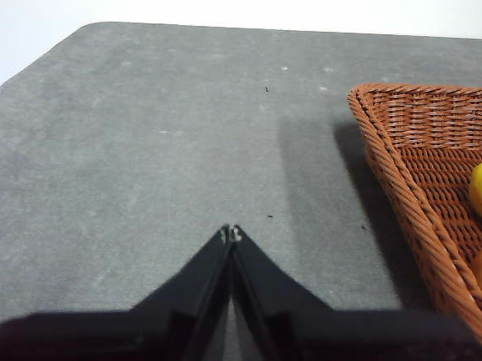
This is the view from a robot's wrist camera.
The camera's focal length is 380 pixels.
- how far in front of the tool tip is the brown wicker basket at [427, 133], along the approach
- 251 millimetres
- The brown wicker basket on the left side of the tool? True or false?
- False
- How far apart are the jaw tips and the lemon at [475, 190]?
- 240 millimetres
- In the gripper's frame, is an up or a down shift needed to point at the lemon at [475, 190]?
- Down
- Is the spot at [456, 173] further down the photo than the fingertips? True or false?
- False
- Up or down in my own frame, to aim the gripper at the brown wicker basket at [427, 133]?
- Down
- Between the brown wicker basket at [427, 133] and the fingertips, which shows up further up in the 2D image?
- The brown wicker basket at [427, 133]
